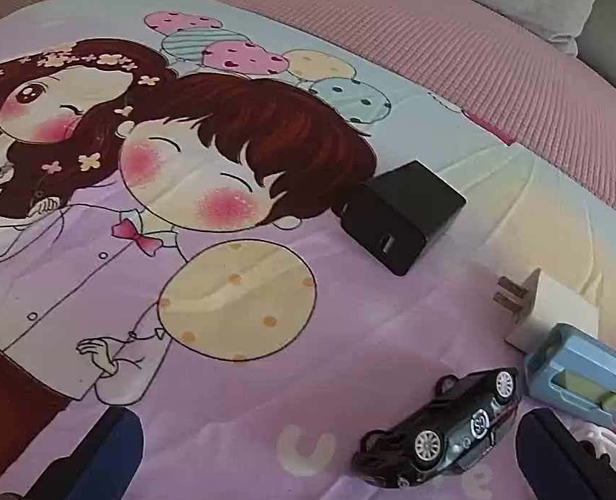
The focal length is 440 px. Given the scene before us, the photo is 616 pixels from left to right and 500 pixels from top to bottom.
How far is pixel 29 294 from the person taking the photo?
6.23 inches

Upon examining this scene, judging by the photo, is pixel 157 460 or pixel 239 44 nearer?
pixel 157 460

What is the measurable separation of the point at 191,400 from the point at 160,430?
0.016 meters

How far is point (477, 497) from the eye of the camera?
0.144 meters

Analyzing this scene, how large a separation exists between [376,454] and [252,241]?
0.357 feet

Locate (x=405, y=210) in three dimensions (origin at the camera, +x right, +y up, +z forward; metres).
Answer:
(0.043, 0.018, 0.193)

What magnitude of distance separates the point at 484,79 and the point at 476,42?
0.111 meters

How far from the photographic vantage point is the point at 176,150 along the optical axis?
22.4cm

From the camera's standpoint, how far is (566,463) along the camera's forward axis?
0.076m

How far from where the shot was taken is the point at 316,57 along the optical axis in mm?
333

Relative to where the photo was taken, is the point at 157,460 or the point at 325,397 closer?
the point at 157,460

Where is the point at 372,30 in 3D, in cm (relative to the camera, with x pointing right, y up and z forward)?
(6.6, 23.7, 42.7)

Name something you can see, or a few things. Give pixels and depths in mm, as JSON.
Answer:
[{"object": "white plug adapter", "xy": [545, 313], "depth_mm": 181}, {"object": "black square charger block", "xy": [401, 216], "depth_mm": 191}, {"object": "light-blue rectangular case", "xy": [584, 385], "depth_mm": 164}, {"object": "small black toy car", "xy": [441, 431], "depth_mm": 129}]

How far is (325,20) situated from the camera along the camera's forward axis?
42.3 cm

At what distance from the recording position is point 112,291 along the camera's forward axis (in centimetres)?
17.1

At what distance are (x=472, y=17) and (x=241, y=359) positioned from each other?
0.602m

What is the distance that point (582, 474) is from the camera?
0.231 feet

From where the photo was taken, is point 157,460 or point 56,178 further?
point 56,178
